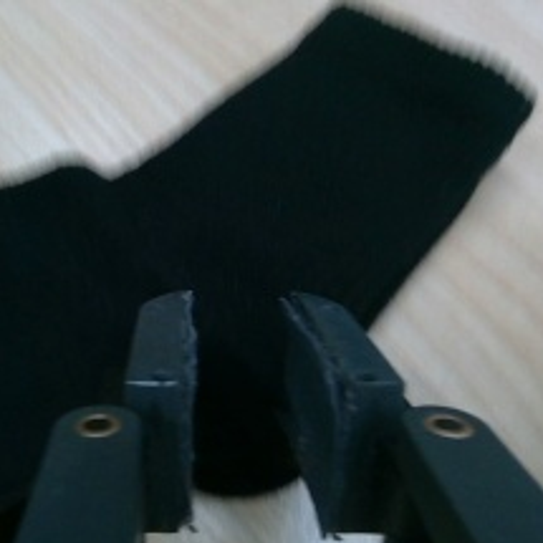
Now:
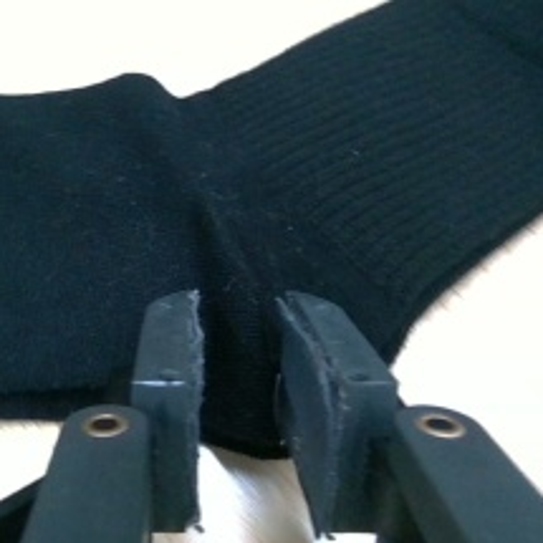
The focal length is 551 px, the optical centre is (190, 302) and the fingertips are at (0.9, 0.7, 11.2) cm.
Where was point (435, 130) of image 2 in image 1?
[342, 168]
